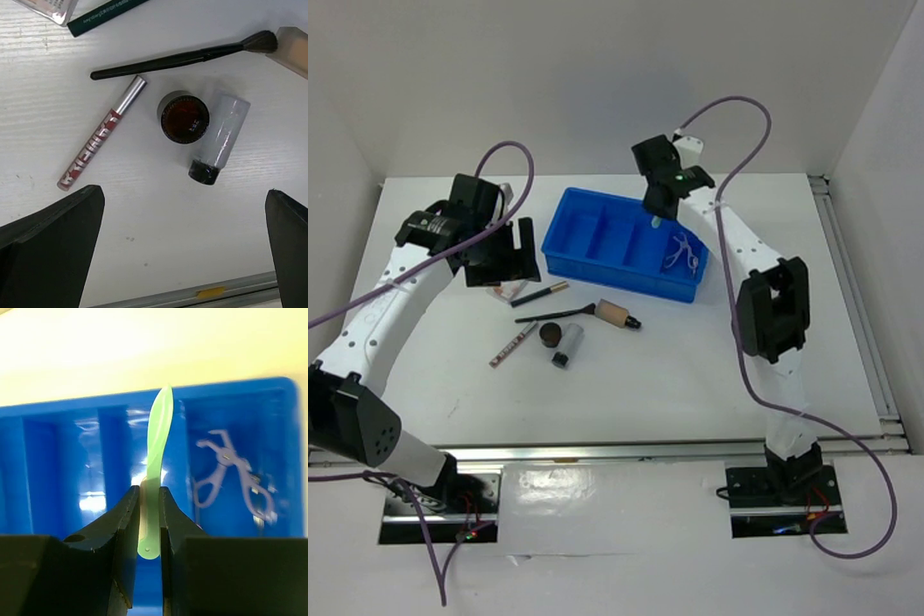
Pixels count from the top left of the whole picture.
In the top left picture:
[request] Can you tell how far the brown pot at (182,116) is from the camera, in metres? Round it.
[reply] 0.31 metres
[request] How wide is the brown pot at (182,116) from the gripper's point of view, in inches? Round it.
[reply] 2 inches
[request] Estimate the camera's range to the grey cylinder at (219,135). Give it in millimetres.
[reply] 330 millimetres
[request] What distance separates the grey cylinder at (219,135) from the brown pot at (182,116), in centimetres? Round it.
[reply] 4 centimetres
